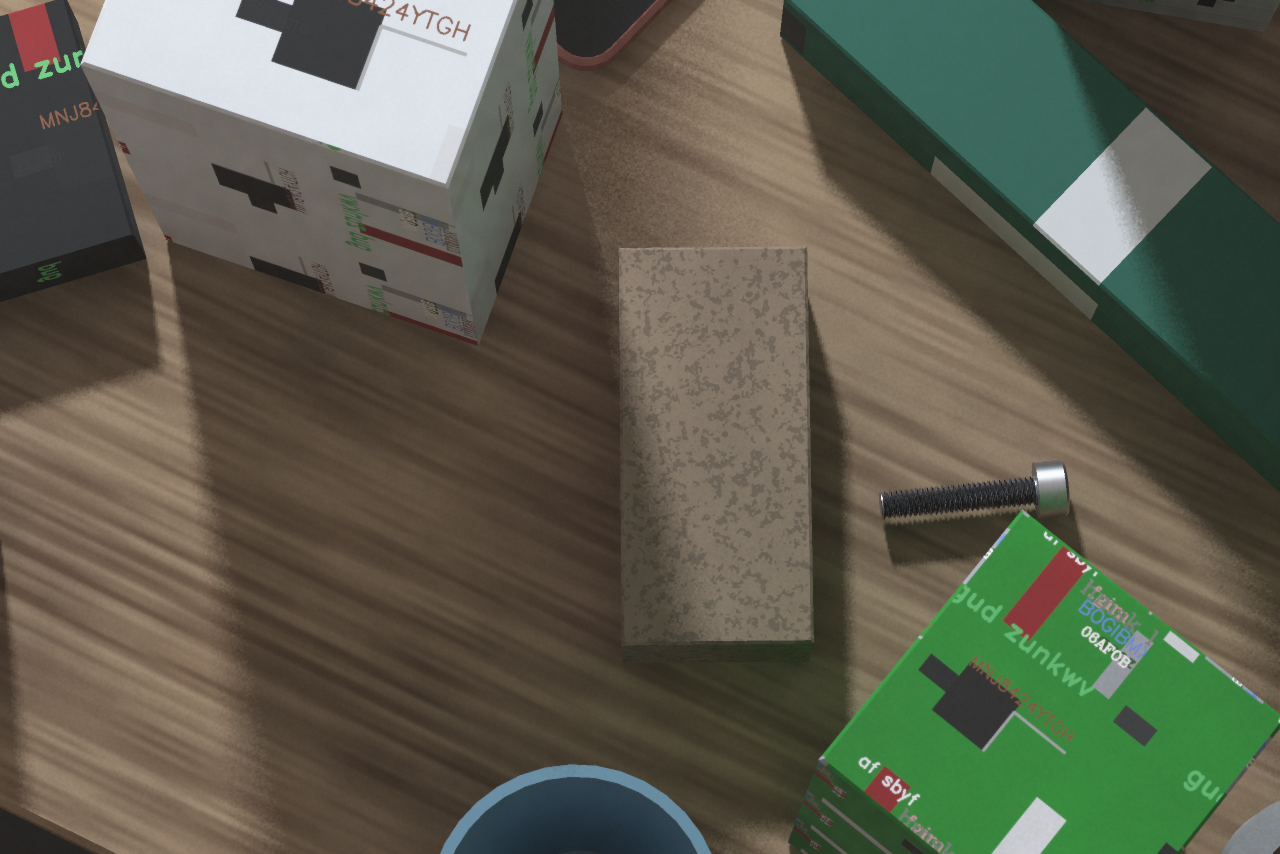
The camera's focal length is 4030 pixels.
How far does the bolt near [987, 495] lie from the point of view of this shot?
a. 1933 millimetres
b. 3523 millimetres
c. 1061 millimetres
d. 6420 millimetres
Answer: c
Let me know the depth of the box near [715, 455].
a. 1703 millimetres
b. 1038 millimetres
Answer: b
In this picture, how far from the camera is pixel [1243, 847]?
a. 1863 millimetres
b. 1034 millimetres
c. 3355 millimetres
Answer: b
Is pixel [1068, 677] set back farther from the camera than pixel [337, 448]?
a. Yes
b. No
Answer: b
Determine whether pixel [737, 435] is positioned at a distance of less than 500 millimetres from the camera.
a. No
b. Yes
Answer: a
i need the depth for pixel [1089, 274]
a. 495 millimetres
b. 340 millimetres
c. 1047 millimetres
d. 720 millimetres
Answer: c
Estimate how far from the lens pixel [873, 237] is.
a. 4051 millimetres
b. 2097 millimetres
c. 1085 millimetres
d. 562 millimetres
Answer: c
